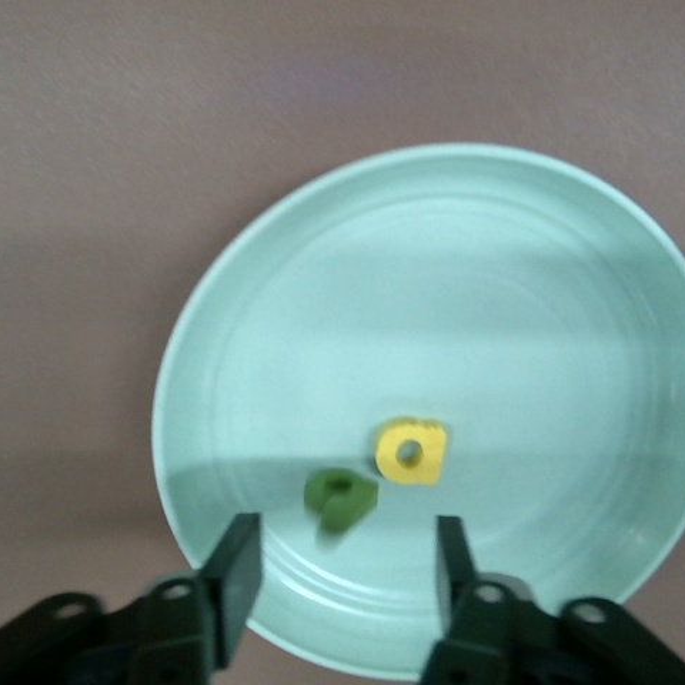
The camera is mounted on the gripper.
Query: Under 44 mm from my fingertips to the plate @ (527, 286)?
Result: No.
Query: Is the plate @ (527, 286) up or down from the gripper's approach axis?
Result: Up.
